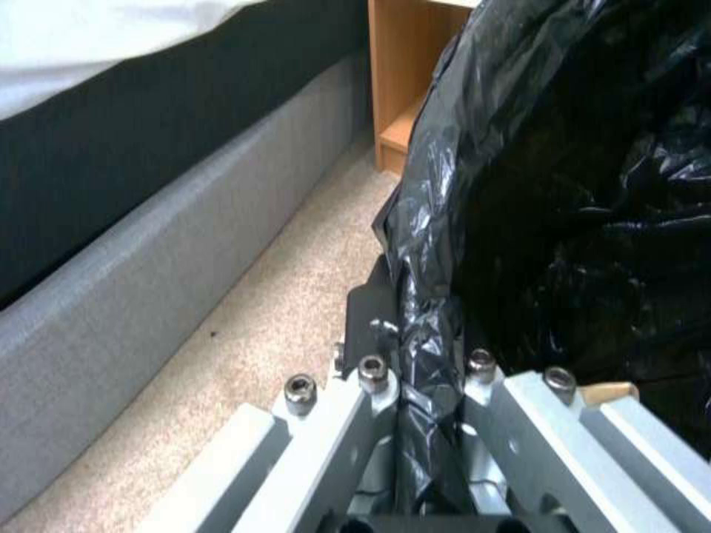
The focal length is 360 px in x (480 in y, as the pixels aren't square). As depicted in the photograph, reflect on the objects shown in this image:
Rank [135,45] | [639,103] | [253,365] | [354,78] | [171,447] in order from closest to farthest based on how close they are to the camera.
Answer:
1. [639,103]
2. [135,45]
3. [171,447]
4. [253,365]
5. [354,78]

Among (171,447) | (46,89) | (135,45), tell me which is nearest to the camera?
(46,89)

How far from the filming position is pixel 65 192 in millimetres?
382

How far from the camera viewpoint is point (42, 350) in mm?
397

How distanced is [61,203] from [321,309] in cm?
35.1

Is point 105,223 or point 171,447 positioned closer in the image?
point 105,223

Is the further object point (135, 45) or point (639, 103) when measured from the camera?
point (135, 45)

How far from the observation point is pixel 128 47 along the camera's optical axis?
1.219 feet

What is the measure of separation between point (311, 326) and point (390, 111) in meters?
0.386

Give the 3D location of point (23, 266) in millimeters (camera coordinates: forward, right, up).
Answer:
(378, -352, 4)

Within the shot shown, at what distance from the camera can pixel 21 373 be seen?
0.389 m

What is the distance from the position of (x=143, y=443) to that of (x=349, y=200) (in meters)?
0.476

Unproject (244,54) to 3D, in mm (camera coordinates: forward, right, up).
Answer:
(481, -147, 219)

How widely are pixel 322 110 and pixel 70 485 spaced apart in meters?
0.588

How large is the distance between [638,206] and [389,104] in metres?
0.608

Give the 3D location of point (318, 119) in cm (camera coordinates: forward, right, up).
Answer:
(68.7, -6.9, 21.7)

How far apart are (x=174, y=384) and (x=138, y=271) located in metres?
0.153

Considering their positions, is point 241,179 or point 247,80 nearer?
point 247,80

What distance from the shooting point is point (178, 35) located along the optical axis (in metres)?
0.400

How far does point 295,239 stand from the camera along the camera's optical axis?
0.695m

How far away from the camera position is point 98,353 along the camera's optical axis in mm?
453

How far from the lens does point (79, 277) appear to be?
41.1cm

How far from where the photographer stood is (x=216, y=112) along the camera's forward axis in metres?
0.487
